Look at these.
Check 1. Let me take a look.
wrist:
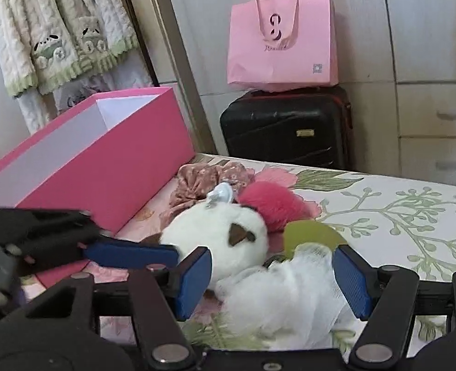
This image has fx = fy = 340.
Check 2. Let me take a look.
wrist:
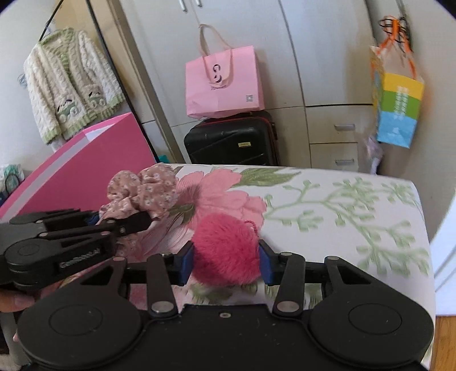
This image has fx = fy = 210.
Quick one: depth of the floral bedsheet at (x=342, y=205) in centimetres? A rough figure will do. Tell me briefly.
Somewhere near 19 cm.
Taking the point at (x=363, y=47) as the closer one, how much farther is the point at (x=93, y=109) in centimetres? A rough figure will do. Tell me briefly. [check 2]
by 41 cm
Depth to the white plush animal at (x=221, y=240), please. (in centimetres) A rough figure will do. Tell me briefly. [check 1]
Estimated at 26 cm.
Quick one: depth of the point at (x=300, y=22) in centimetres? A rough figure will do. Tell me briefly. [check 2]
56 cm, roughly.
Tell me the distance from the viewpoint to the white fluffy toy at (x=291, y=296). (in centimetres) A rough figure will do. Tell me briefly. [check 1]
21 cm or so.
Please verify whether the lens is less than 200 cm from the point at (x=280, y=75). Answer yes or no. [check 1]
yes
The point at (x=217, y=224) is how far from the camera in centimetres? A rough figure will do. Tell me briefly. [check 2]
The point at (x=217, y=224) sits about 14 cm away.
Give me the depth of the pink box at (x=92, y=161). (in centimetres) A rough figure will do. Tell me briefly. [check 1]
36 cm or so.
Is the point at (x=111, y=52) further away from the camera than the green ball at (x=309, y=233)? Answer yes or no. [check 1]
yes
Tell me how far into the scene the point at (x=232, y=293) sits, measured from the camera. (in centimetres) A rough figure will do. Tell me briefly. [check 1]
Close to 22 cm.
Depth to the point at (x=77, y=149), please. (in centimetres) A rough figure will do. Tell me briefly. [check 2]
Estimated at 39 cm.
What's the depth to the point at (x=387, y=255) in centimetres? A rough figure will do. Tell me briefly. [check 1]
Maybe 26 cm.
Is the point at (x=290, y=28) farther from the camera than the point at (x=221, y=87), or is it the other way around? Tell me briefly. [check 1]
Looks like the point at (x=221, y=87).
